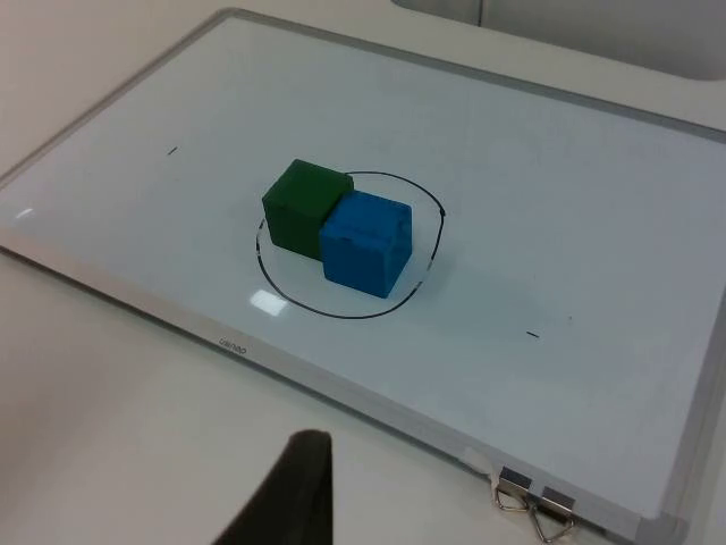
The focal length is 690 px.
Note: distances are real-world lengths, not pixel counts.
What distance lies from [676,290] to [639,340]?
0.056m

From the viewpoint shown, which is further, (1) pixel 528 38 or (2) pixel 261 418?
(1) pixel 528 38

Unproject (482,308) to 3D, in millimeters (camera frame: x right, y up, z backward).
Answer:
(85, -11, -484)

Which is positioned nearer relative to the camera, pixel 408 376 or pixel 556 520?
pixel 556 520

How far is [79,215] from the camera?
1.862 feet

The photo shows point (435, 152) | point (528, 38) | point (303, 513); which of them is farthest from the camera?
point (528, 38)

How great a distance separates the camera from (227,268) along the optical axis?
52.0 centimetres

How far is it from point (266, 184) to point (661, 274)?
31.6 centimetres

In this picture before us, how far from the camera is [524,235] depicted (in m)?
0.529

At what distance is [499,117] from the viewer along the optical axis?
62.7cm

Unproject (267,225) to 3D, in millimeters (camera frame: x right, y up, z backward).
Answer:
(-75, 53, -548)

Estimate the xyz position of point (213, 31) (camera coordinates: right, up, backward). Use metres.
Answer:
(-0.160, 0.282, -0.752)

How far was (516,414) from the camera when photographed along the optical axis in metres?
0.427

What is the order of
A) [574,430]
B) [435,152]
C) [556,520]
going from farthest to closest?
[435,152], [574,430], [556,520]

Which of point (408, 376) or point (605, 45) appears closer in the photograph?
point (408, 376)

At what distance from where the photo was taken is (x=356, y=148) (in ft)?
1.995

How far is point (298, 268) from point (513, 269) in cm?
15.8

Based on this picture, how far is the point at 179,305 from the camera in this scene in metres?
0.498

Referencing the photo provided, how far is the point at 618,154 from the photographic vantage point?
585 mm

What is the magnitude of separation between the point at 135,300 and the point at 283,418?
152 mm

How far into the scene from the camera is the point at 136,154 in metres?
0.617

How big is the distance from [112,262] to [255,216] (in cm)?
11.4

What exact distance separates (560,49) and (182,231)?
1.393 ft
